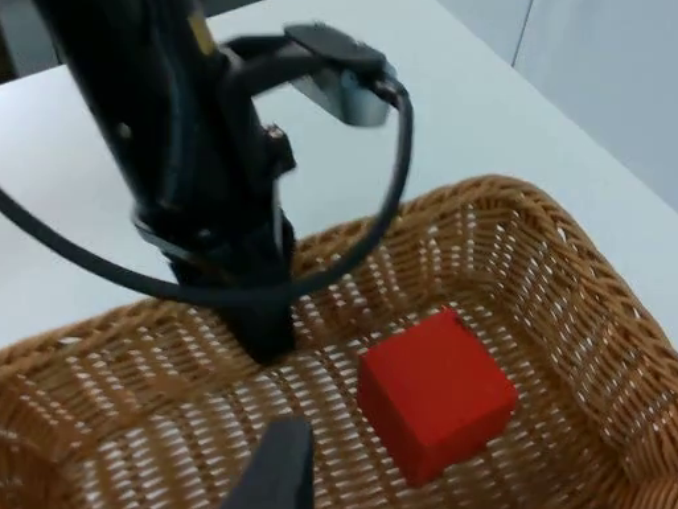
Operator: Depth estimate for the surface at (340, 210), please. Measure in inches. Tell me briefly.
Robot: Close to 26.0 inches.
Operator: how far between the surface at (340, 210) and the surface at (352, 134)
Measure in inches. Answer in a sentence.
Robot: My estimate is 3.5 inches.
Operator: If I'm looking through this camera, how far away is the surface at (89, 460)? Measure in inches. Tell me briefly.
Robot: Estimated at 18.3 inches.
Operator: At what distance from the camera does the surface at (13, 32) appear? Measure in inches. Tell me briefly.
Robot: 45.0 inches, roughly.
